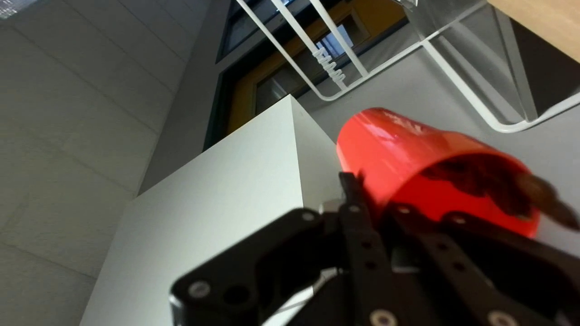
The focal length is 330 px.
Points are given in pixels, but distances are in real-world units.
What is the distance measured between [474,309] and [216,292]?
0.060 m

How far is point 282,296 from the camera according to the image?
0.111m

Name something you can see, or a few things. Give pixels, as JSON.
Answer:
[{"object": "cup", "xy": [403, 145]}, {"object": "white wire rack", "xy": [447, 69]}]

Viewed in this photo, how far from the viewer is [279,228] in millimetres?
112

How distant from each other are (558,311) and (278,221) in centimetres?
8.5

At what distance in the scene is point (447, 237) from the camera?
0.334 ft

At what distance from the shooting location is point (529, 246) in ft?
0.341

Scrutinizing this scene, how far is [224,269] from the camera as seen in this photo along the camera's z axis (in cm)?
9.3

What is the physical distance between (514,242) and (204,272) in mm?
97

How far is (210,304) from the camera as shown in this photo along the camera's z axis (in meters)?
0.081

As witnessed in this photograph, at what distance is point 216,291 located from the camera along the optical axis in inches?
3.33

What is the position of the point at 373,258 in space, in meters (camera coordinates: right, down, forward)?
(0.022, 0.026, 0.091)

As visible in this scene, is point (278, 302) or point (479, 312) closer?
point (479, 312)

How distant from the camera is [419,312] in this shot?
0.265ft

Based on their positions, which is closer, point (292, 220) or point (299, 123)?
point (292, 220)

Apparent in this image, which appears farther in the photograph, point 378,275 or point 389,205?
point 389,205

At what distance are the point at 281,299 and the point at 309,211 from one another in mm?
32

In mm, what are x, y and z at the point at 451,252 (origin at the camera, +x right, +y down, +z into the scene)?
(45, 25, 94)
